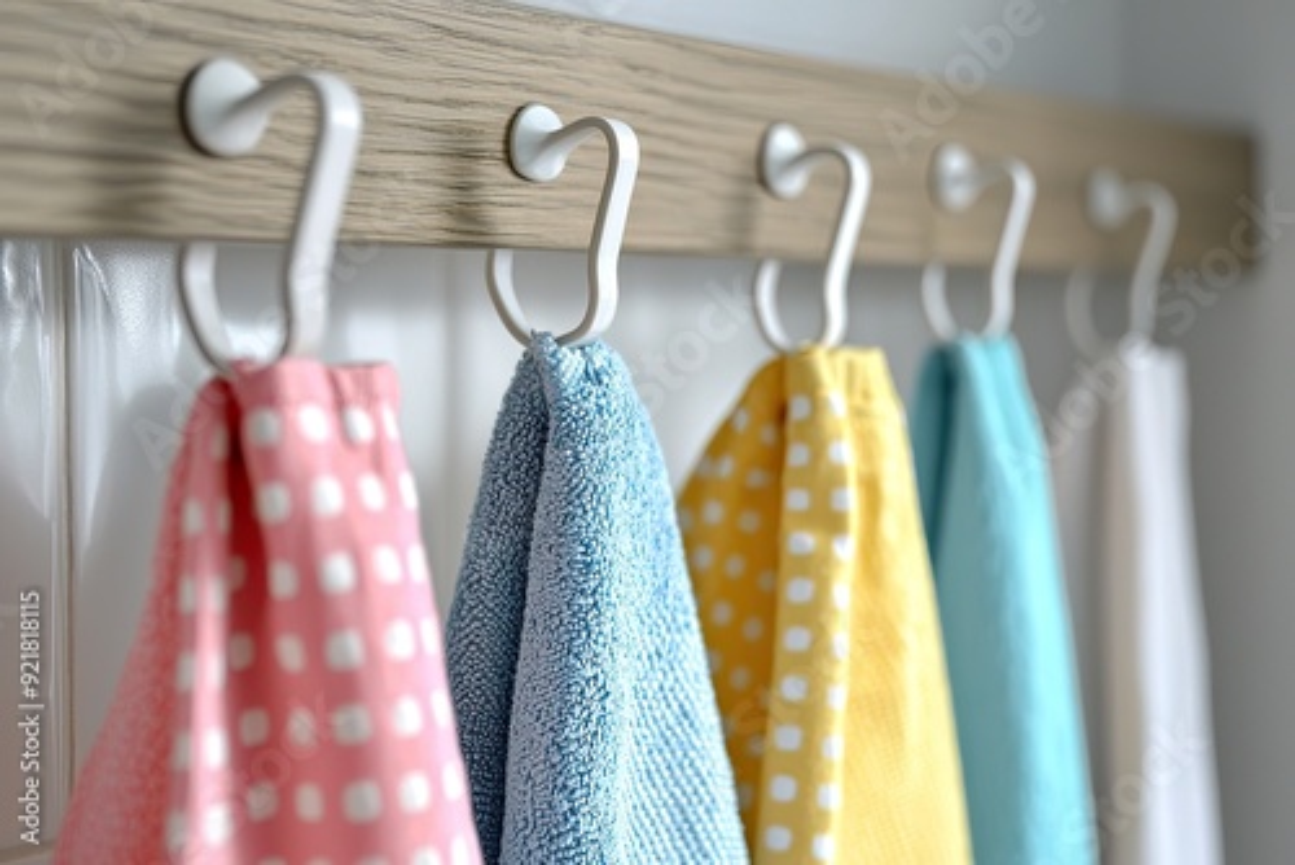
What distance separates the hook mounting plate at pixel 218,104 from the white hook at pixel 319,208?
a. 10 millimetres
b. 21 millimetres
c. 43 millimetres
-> c
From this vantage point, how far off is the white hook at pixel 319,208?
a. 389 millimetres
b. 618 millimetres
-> b
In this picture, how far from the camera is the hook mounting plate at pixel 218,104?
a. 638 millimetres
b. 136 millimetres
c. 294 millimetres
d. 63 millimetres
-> a
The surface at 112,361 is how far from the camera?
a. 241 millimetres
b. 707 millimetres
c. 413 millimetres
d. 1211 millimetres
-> b
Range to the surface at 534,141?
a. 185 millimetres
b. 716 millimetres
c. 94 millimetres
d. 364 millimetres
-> b
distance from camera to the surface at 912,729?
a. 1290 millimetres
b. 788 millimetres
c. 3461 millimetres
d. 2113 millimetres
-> b
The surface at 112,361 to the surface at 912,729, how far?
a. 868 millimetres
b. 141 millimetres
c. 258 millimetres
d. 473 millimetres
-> c
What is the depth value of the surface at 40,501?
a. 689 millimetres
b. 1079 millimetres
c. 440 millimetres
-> a
